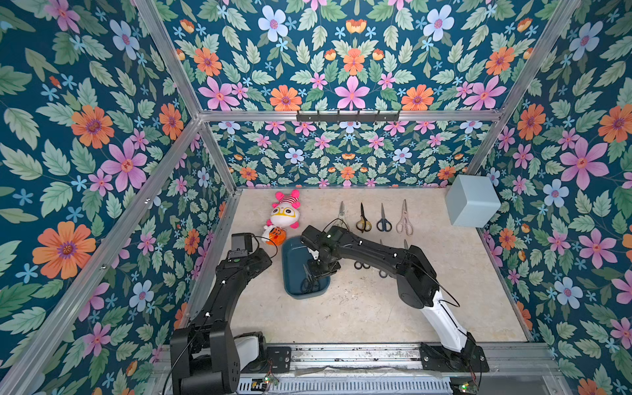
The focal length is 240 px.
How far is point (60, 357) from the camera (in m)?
0.498
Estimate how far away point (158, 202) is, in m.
0.784
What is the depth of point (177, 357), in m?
0.404
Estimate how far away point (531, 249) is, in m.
0.854
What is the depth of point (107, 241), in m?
0.578
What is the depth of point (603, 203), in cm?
61.7
